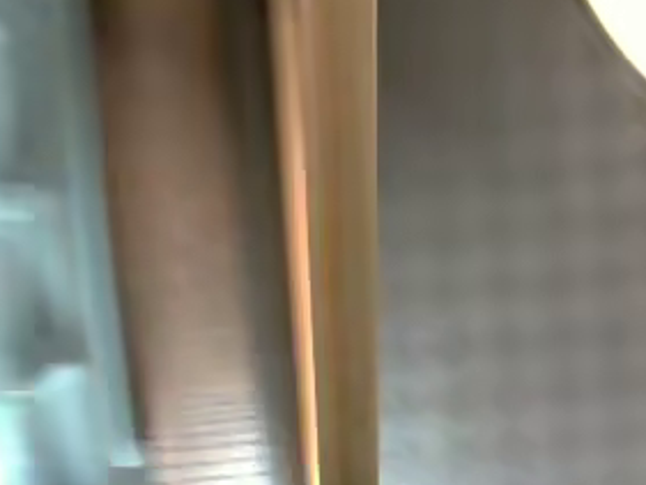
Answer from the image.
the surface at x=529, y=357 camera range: 23 cm
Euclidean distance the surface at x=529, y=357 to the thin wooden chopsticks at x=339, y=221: 17 cm
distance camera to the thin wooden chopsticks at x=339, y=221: 8 cm
